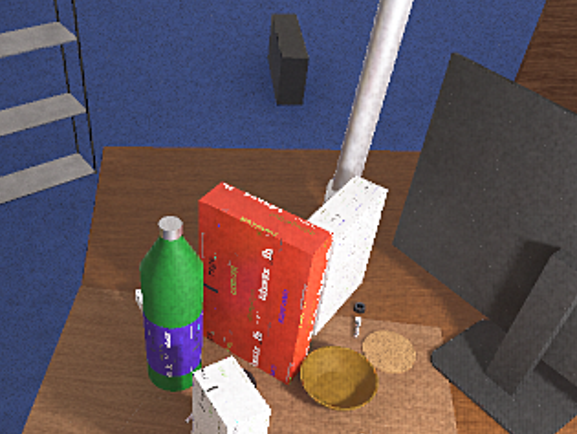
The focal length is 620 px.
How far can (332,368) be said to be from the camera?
3.361ft

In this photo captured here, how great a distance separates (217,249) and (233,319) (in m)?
0.13

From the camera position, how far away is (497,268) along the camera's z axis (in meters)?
0.99

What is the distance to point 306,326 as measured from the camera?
0.94 meters

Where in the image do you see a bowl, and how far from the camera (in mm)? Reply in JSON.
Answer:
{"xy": [339, 378], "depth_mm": 1014}

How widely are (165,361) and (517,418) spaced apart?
560 millimetres

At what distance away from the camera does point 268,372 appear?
1005mm

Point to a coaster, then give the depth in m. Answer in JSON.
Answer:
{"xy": [389, 352], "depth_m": 1.070}

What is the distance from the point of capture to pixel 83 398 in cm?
92.8

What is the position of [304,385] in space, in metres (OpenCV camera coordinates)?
(0.025, 0.264, 0.956)

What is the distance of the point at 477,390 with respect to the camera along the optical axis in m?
1.02

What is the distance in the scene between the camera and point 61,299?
205.2 cm

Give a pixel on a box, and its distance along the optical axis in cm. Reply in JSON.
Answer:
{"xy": [261, 279], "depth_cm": 89.5}

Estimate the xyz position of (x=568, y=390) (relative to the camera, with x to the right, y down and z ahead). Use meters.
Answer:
(0.460, 0.289, 1.043)

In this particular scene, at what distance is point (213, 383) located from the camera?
31.03 inches
